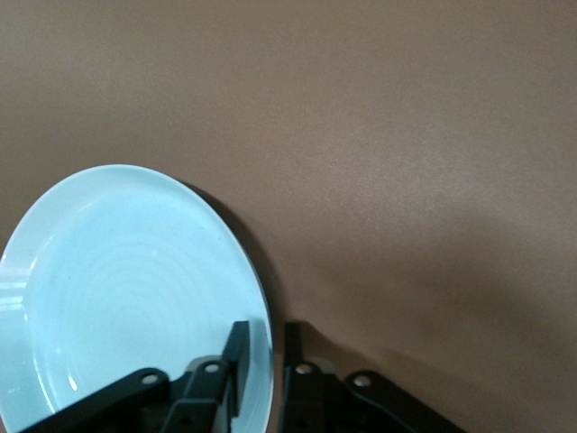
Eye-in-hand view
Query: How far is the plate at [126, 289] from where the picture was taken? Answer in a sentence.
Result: The plate at [126, 289] lies at roughly 19.0cm from the camera.
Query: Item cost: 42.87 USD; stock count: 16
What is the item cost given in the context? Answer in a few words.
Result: 42.87 USD
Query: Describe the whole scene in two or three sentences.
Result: A round, pale, glossy plate sits on a plain brown surface at the lower left of the view. Two black gripper fingers with visible screws reach in from the bottom edge, one of them overlapping the plate in view. Soft shadows fall across the surface to the right.
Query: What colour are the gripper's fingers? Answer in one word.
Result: Black
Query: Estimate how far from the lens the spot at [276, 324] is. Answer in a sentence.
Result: The spot at [276, 324] appears at a camera distance of 16.7cm.
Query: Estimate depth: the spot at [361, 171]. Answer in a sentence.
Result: Seen from the camera, the spot at [361, 171] lies at a depth of 15.5cm.
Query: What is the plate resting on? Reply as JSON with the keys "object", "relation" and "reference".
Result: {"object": "plate", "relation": "on", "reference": "brown surface"}
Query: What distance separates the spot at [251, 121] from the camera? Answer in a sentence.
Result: Judging by eye, the spot at [251, 121] is 17.4cm from the camera.
